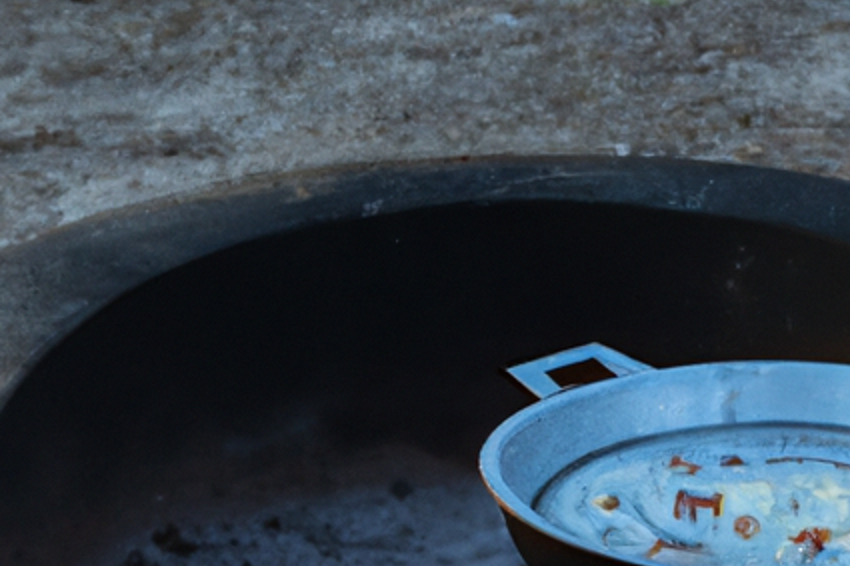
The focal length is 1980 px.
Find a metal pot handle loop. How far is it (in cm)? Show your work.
Position in the image: (569, 361)
Opposite edges: (513, 377), (649, 365)
Size in the image = √((649 - 513)² + (377 - 365)²) = 137 px
Actual size ≈ 7.6 cm
Distance = focal length · actual size / size in the image = 1980 · 7.6 / 137 = 109.8 cm
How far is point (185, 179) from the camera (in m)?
1.39
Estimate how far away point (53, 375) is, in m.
1.11
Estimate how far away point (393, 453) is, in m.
1.32
